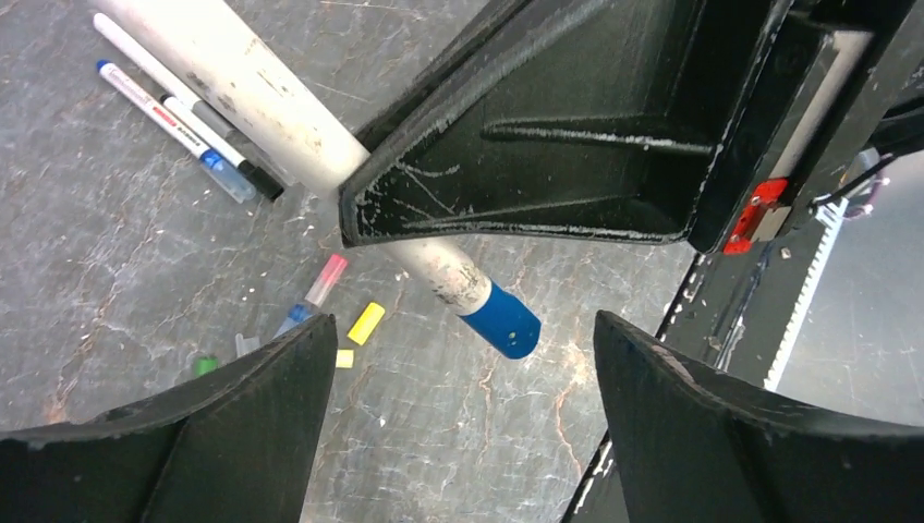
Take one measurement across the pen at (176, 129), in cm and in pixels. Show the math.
True size ≈ 13.5 cm
Endpoints: (101, 60), (250, 198)
Size in pixels = sqrt((250 - 101)^2 + (198 - 60)^2) = 203 px
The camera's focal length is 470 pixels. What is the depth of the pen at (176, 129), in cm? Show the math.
Distance = focal length * true size / size in pixels = 470 * 13.5 / 203 = 31.3 cm
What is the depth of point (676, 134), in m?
0.101
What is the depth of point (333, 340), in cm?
14.5
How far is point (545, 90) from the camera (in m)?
0.095
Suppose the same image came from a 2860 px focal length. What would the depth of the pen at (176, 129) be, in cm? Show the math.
Distance = focal length * true size / size in pixels = 2860 * 13.5 / 203 = 190.2 cm
